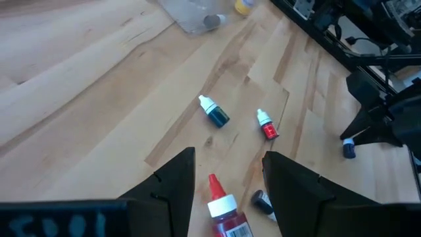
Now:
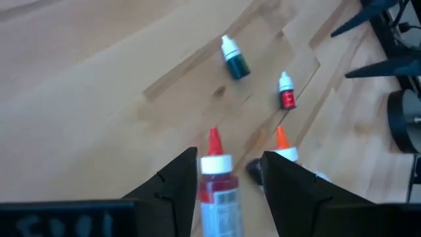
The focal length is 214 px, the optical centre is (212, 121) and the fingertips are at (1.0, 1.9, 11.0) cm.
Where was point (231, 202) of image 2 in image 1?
[244, 235]
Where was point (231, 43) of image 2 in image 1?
[207, 99]
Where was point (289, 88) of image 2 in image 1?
[267, 121]
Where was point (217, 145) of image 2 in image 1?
[218, 188]
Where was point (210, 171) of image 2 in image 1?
[218, 213]
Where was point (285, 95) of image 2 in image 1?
[266, 128]
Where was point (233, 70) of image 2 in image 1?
[215, 121]
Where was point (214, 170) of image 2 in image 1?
[221, 211]
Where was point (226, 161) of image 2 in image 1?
[230, 200]
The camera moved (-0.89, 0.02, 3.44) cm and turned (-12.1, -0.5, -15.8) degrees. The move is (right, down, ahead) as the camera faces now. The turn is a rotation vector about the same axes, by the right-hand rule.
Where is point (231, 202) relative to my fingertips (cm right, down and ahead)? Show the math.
Match in image 1: (244, 235)
Lens distortion: small, but the parallax is too slight for a reliable depth
Estimated depth ≈ 16.5 cm
Right of the camera = (x - centre x) * depth / focal length = (231 - 212) * 16.5 / 214 = 1.5 cm
Down from the camera = (y - centre y) * depth / focal length = (202 - 121) * 16.5 / 214 = 6.2 cm
From the fingertips = (right, down, depth) - fingertips = (1.5, 6.2, 16.5) - (1.0, 1.9, 11.0) = (0.5, 4.3, 5.5) cm
Would closing now pinch that exact spot? no
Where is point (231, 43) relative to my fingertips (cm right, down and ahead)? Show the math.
Match in image 1: (207, 99)
Lens distortion: small
Without the rotation = (207, 99) rotated by (12.1, 0.5, 15.8) degrees = (222, 52)
Parallax in x = 222 - 231 = -9 px, too small to triangulate
Estimated depth ≈ 22.5 cm
Right of the camera = (x - centre x) * depth / focal length = (231 - 212) * 22.5 / 214 = 2.0 cm
Down from the camera = (y - centre y) * depth / focal length = (43 - 121) * 22.5 / 214 = -8.2 cm
From the fingertips = (right, down, depth) - fingertips = (2.0, -8.2, 22.5) - (1.0, 1.9, 11.0) = (1.0, -10.1, 11.5) cm
Would closing now pinch that exact spot? no
